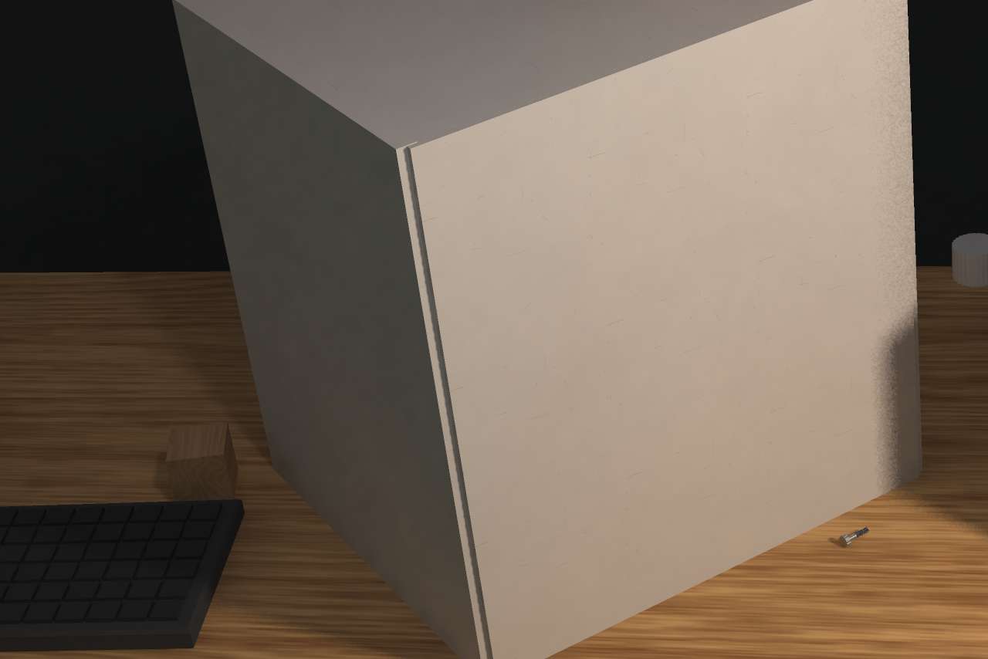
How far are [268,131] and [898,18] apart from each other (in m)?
0.34

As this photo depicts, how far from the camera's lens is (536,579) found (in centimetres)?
116.3

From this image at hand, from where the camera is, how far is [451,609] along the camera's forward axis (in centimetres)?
118.2

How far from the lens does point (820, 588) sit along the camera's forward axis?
121.2cm

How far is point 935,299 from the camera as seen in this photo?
1.46 metres

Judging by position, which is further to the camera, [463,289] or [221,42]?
[221,42]

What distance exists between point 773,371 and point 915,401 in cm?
11.6

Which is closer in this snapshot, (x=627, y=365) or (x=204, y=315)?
(x=627, y=365)

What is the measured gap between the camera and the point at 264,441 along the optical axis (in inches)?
55.76

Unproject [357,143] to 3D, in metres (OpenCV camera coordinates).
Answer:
(-0.066, -0.091, 1.055)

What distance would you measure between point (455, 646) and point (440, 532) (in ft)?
0.27

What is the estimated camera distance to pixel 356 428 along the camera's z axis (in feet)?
3.98

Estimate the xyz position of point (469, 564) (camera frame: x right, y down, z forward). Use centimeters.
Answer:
(-1.3, 12.4, 113.9)

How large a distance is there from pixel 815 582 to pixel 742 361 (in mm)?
138

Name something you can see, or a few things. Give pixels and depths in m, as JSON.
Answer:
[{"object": "bolt", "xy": [847, 539], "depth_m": 1.237}]

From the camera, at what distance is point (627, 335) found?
112.9 centimetres

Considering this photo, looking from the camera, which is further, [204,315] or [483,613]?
[204,315]

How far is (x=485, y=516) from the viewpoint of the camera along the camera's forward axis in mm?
1127
